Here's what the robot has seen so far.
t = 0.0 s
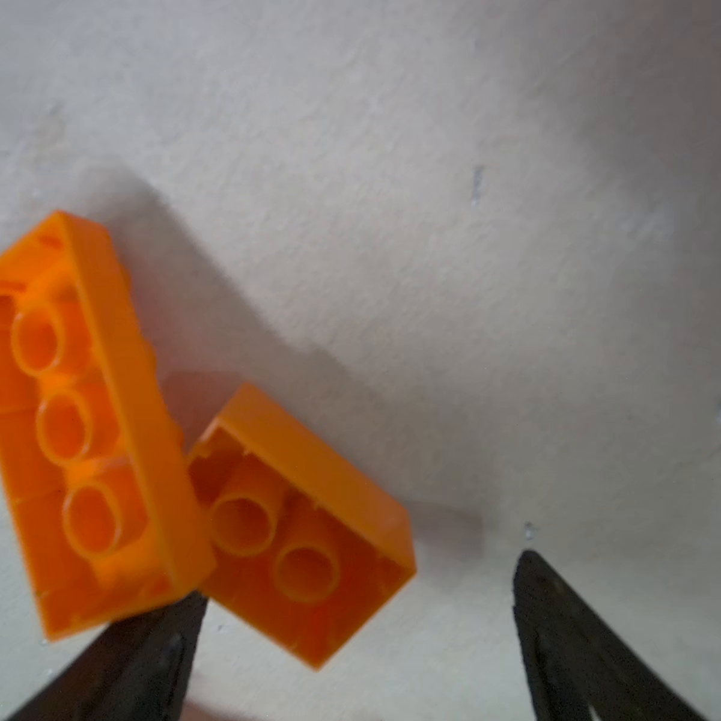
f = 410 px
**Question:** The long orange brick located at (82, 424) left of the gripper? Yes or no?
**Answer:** Yes

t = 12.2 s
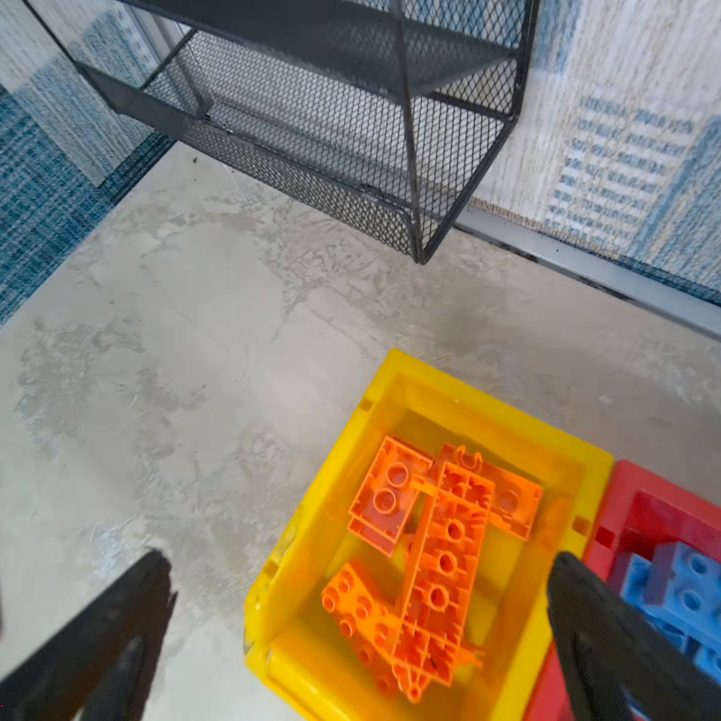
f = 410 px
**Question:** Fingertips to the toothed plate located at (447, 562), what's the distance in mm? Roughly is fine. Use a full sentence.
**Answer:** Right now, the toothed plate located at (447, 562) is 142mm from the gripper tips.

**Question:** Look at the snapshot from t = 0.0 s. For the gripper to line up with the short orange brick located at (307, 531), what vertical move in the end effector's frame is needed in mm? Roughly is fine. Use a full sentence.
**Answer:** To line the gripper up with the short orange brick located at (307, 531) in its own frame, it must move 22mm up.

